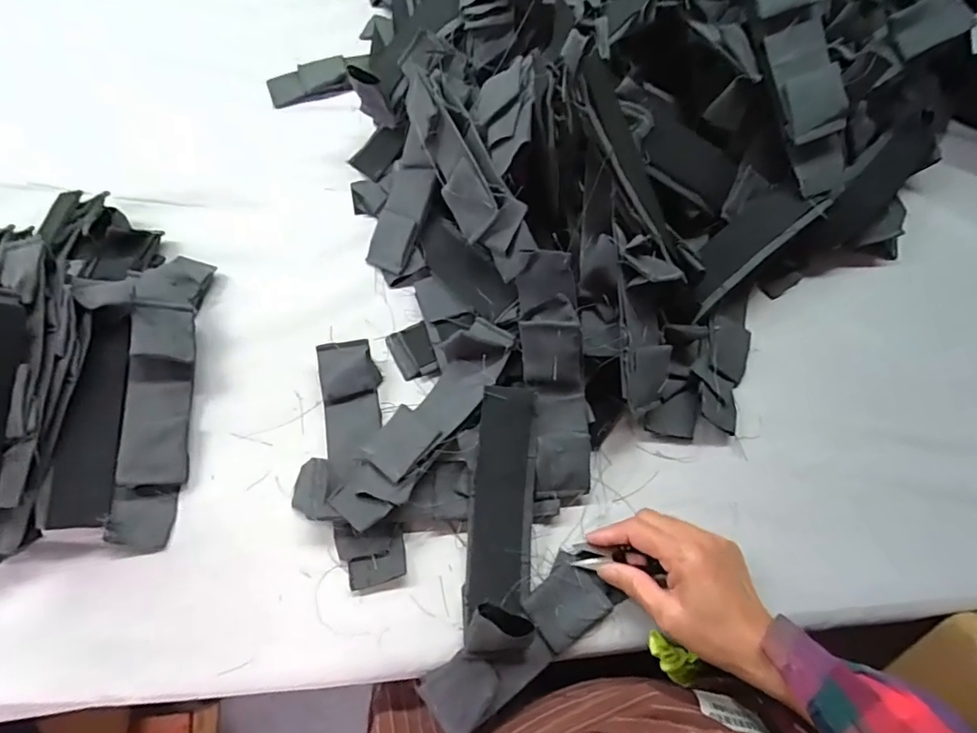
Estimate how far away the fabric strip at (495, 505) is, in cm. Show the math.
Opposite edges: (500, 385), (498, 659)
Physical size ≈ 20.7 cm
Size in pixels = √((500 - 498)² + (659 - 385)²) = 274 px
Focal length ≈ 530 px
Distance = focal length · physical size / size in pixels = 530 · 20.7 / 274 = 40.0 cm
